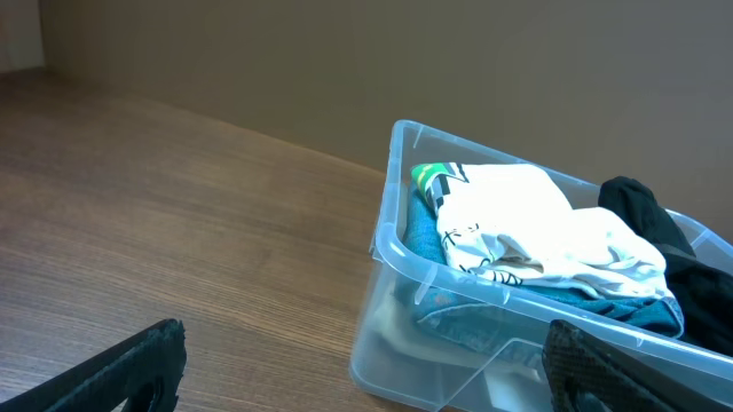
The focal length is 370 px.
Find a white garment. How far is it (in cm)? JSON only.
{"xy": [518, 238], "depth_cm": 24.0}
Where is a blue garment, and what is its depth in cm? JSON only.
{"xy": [454, 316], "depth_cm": 21.7}
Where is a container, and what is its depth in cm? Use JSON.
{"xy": [410, 367], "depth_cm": 25.3}
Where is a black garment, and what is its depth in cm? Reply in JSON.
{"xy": [699, 284], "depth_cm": 30.8}
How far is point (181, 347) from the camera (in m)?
0.10
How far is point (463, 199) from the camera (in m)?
0.27
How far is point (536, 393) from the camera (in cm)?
25.5
